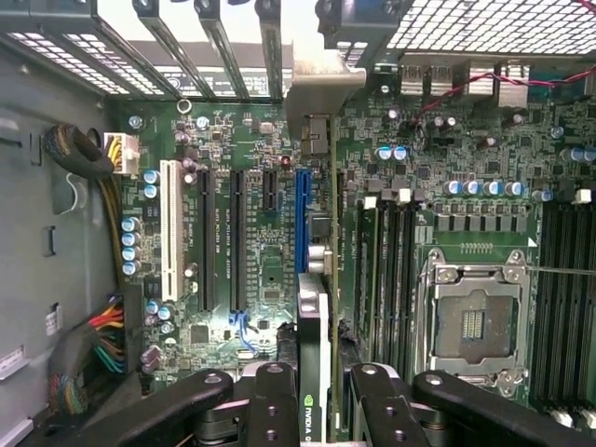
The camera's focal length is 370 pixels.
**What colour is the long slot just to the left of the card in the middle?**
Blue

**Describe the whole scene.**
A camera looks down into an open computer with a green circuit board full of slots and small components. Black gripper fingers at the bottom are around a card that stands upright in the middle. Bundled cables run along the grey metal wall on the left, and a square metal-framed processor socket is on the right.

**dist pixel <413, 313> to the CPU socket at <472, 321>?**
~4.1 cm

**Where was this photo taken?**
Inside an open computer case

